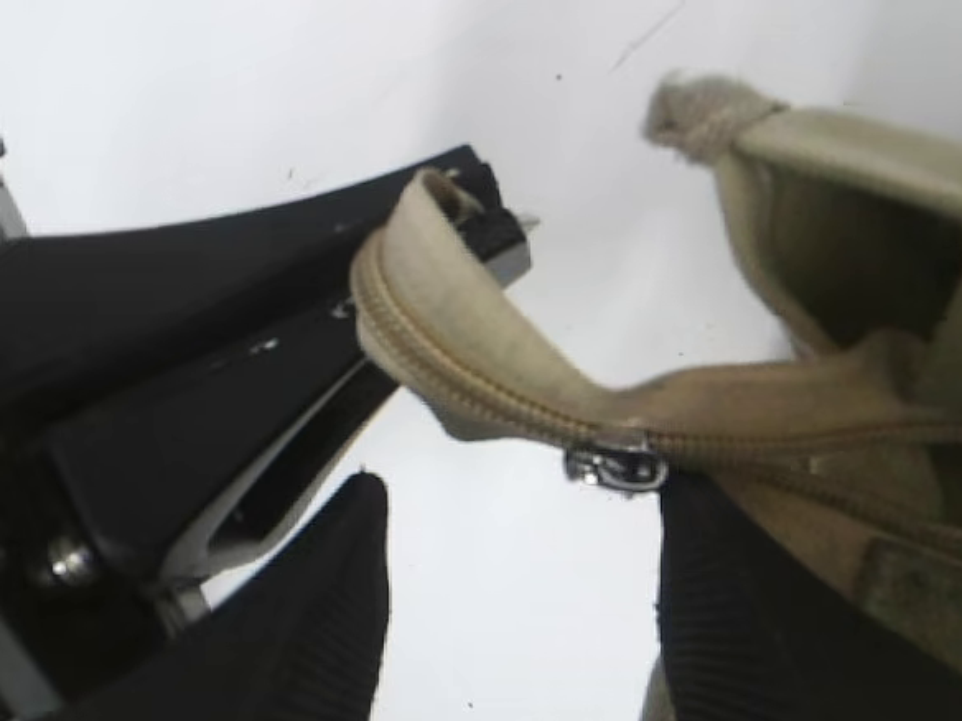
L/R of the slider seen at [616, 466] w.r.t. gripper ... right
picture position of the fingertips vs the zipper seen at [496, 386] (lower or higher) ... lower
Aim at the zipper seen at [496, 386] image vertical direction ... up
